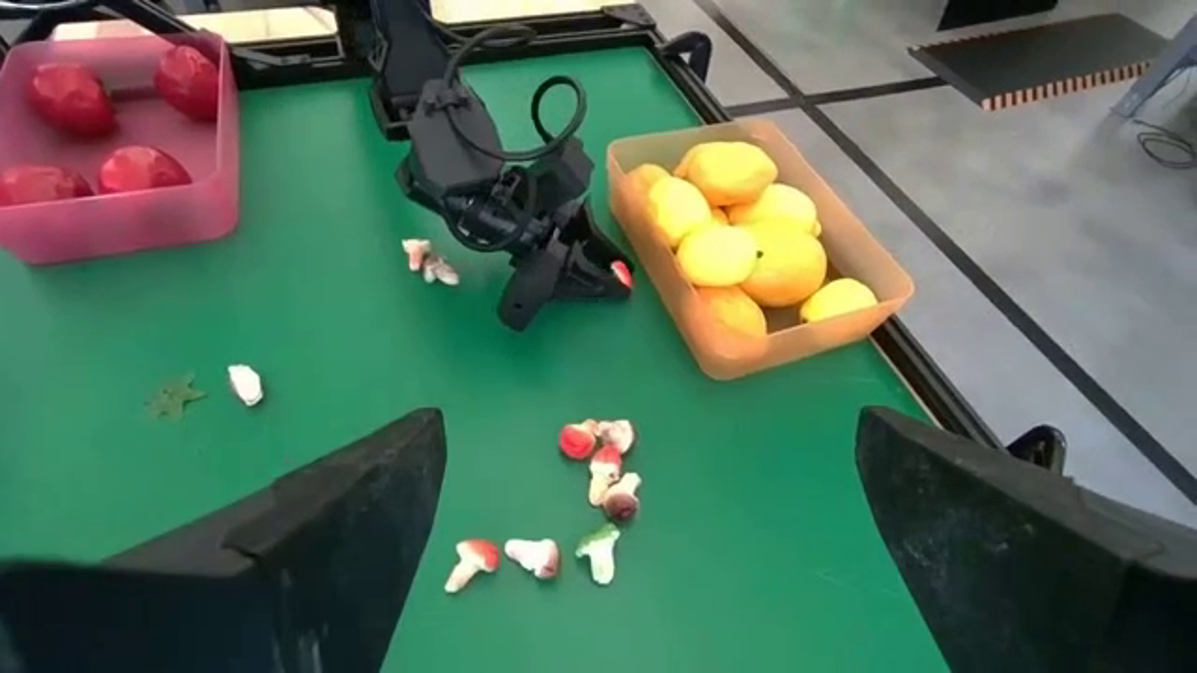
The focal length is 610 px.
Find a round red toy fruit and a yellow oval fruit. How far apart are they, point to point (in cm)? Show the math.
Round red toy fruit: at (139, 167), depth: about 51.9 cm
Yellow oval fruit: at (846, 296), depth: about 50.7 cm
Gap across the image: about 60.9 cm
Depth gap = 51.9 - 50.7 = 1.2 cm
Total distance = sqrt(gap across the image^2 + depth gap^2) = sqrt(60.9^2 + 1.2^2) = 60.9 cm
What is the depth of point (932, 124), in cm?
246.0
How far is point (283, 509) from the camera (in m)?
0.07
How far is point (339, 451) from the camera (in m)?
0.09
